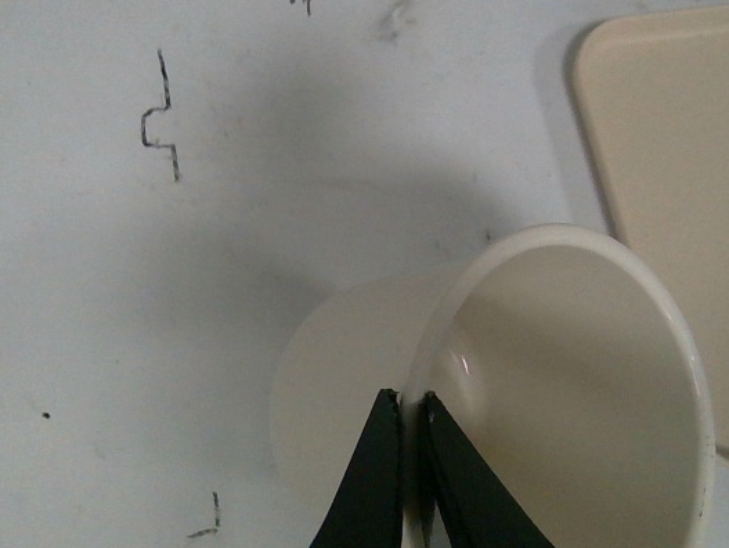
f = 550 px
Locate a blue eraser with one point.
blue eraser not visible

